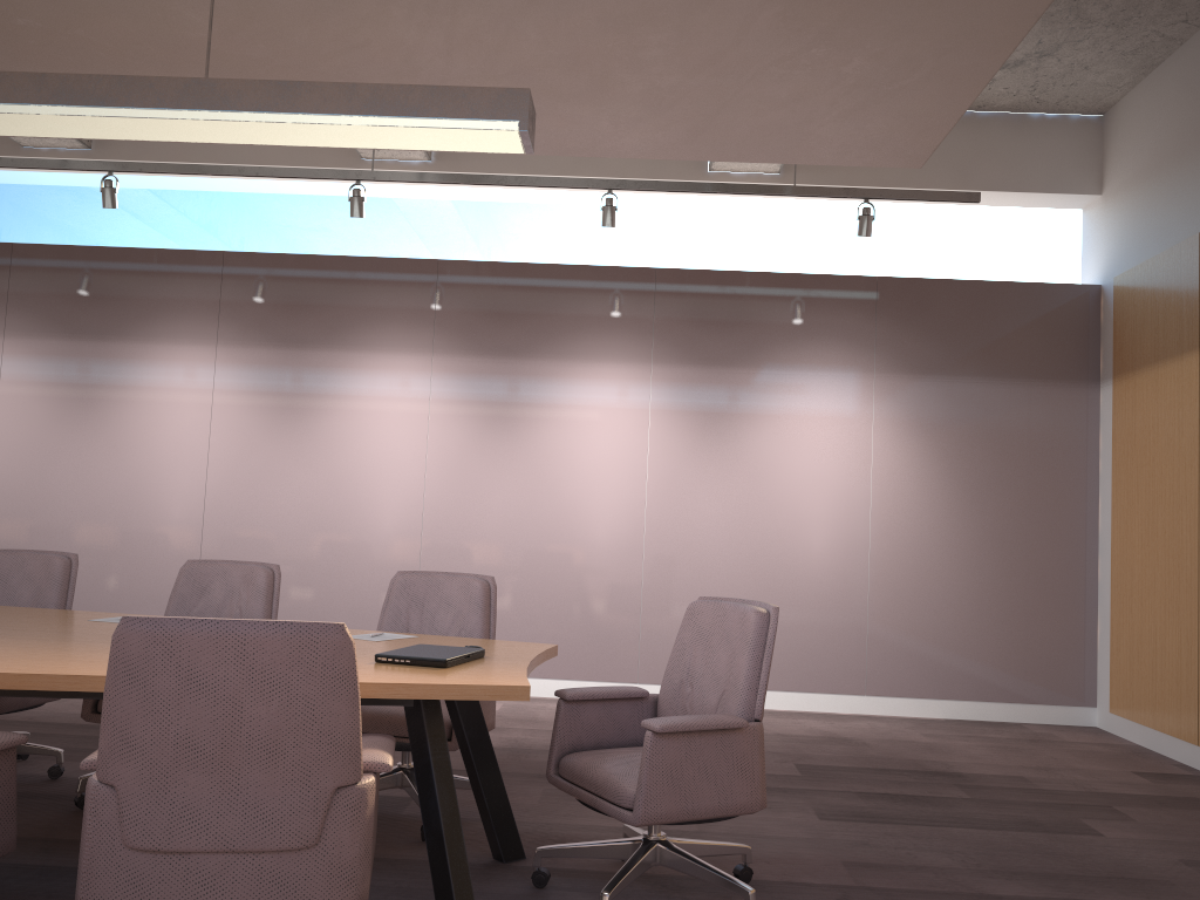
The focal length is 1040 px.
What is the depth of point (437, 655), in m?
3.146
